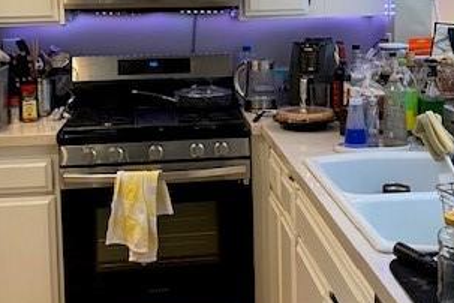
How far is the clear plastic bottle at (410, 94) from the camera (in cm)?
236.1
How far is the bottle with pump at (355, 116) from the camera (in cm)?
238.7
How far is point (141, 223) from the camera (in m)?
2.627
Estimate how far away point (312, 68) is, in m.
3.113
